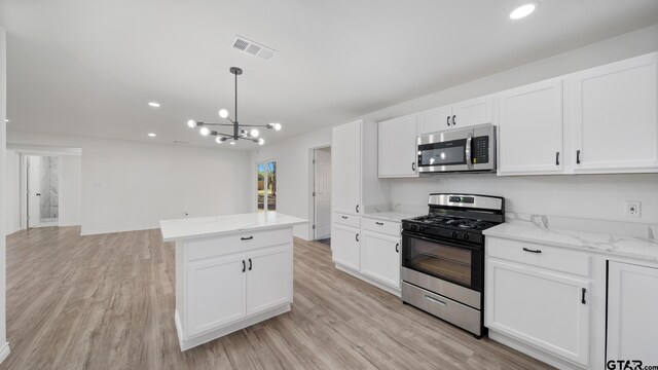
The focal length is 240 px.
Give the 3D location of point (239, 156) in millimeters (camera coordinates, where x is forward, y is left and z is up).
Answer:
(8328, 3080, 968)

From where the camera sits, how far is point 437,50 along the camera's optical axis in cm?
217

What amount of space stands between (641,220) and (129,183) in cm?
906

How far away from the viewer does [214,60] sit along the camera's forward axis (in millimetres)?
2326

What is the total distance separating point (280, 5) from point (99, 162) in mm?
7135

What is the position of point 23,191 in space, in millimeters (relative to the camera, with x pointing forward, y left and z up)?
(6391, 8037, -176)

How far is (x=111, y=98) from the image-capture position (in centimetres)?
333

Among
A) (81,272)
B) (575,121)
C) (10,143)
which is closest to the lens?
(575,121)

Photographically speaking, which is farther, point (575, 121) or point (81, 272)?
point (81, 272)

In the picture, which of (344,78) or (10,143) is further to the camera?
(10,143)

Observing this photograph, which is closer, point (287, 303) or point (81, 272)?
point (287, 303)

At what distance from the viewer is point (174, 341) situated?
6.63 ft

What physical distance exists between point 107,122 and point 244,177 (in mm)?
4121

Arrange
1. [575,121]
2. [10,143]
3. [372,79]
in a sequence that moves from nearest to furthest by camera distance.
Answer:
1. [575,121]
2. [372,79]
3. [10,143]

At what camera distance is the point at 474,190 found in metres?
2.69

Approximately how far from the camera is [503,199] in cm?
243

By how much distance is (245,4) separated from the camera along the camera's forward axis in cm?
162

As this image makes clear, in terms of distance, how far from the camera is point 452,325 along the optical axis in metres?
2.25

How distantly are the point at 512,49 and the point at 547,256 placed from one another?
1.75 metres

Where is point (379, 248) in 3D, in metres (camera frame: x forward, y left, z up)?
(2.98, -0.62, -0.77)

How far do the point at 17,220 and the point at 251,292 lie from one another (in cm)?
830

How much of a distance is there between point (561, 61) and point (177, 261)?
12.6 ft

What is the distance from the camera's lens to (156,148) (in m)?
6.92
